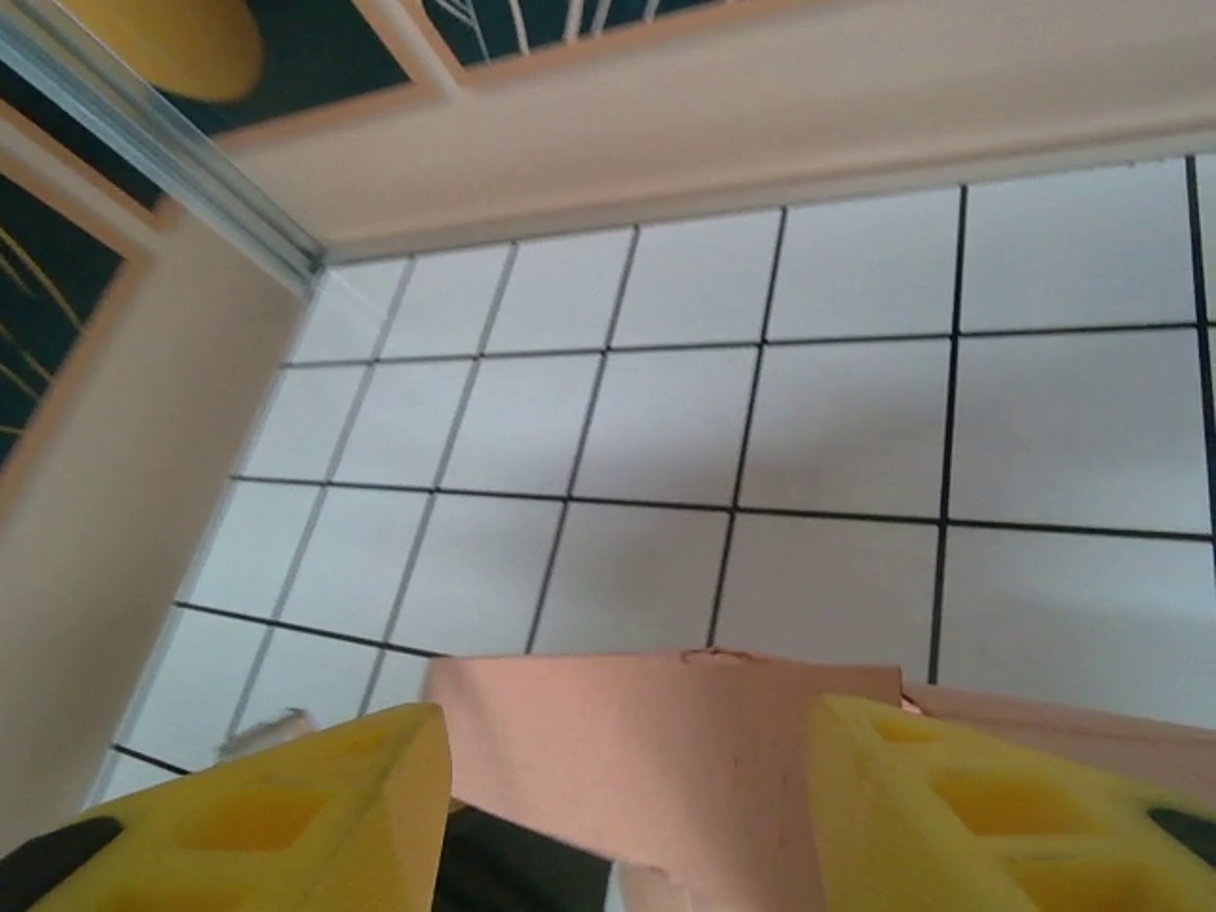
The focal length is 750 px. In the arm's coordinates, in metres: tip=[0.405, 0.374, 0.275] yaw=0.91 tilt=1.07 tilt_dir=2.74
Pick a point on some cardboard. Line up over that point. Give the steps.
Cardboard: at (660, 764)
Going straight down, the gripper lands at: (736, 789)
Gap right in the picture ≈ -0.017 m
Gap up in the picture ≈ 0.007 m
Picture right, in the arm's axes = (cos(yaw), sin(yaw)) = (cos(0.91), sin(0.91)) = (0.614, 0.790)
Picture up, in the arm's axes = (-sin(yaw), cos(yaw)) = (-0.790, 0.614)
Move = gap right × picture right + gap up × picture up = -0.017 × (0.614, 0.790) + 0.007 × (-0.790, 0.614) = (-0.016, -0.009) m
New position = tip + move = (0.405, 0.374) + (-0.016, -0.009) = (0.389, 0.365) m
Distance to move = √((-0.016)² + (-0.009)²) = 0.018 m
Lined up to begin with (within 0.02 m)? 0.018 < 0.02, so yes
